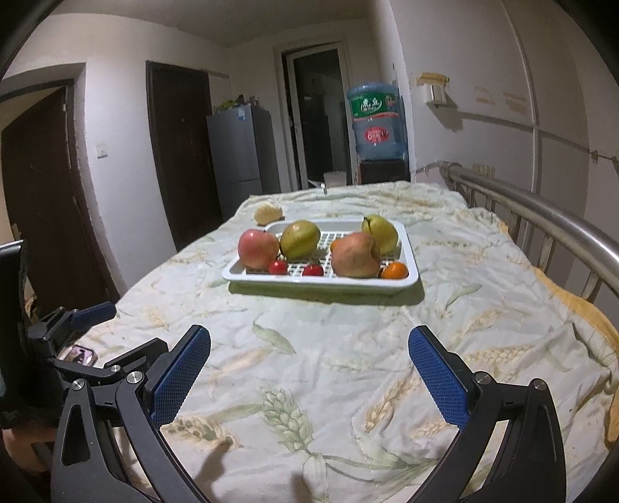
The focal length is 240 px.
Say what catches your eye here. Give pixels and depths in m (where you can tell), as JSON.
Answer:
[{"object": "gray fridge", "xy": [242, 154], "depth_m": 2.034}, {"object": "water jug", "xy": [373, 120]}, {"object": "metal bed rail", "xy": [542, 216]}]

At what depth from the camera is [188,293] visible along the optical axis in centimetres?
38.9

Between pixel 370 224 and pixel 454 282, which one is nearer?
pixel 454 282

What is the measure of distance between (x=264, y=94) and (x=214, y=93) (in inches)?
22.58

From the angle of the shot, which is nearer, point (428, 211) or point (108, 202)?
point (428, 211)

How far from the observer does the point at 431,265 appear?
0.372 meters

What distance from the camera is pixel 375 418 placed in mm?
169

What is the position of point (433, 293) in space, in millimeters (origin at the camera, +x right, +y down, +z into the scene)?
(190, 54, 318)

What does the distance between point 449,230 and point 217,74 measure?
2814 millimetres

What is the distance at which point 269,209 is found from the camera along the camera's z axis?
2.157 ft

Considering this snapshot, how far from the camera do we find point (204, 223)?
211.9cm

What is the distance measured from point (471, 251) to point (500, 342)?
0.768ft

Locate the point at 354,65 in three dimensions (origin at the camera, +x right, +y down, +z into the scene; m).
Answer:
(0.505, -2.054, 1.892)

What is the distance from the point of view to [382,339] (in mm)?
261

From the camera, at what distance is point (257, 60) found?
2.029 meters

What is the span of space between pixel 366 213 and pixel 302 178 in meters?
2.396

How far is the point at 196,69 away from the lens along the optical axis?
1618 mm

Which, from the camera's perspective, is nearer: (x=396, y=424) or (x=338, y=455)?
(x=338, y=455)
